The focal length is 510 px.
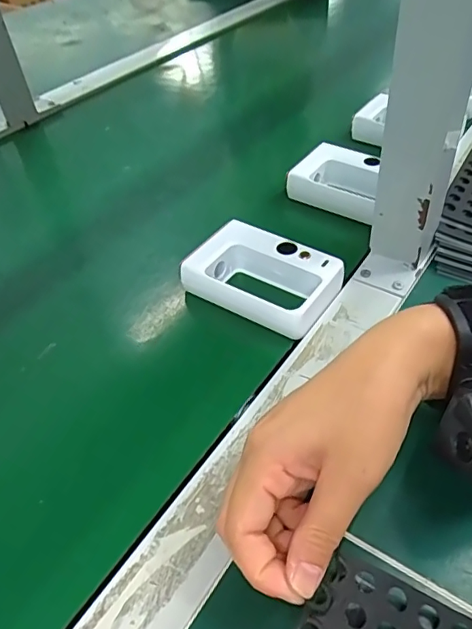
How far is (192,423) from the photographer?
0.470 metres

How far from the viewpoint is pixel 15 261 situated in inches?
21.92

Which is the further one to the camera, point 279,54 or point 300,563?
point 279,54

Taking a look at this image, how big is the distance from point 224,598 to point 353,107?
2.936ft

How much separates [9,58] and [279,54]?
1.709 ft

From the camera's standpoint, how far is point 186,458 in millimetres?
463

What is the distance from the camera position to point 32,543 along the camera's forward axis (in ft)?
1.395

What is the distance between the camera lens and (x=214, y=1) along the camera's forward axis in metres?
0.847

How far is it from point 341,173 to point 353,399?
0.273 meters

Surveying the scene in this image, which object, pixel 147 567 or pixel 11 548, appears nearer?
pixel 147 567

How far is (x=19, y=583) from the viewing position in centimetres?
40.9

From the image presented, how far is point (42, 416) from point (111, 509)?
100mm

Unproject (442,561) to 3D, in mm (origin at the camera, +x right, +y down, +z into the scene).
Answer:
(96, 114, 230)

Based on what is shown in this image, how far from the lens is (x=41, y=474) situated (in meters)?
0.451

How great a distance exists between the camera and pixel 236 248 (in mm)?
366

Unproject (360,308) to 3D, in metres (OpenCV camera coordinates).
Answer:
(0.085, -0.004, 0.340)

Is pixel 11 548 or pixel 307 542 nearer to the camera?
pixel 307 542

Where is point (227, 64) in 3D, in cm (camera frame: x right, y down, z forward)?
(-1.1, -44.0, 90.9)

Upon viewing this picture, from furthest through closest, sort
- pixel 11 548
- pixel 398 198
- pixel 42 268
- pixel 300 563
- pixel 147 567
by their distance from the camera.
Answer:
pixel 42 268 → pixel 11 548 → pixel 398 198 → pixel 147 567 → pixel 300 563

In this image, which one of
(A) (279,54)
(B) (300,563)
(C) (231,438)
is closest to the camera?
(B) (300,563)

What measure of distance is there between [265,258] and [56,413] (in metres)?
0.242

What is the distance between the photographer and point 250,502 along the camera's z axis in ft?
0.693

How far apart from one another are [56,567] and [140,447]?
0.357ft
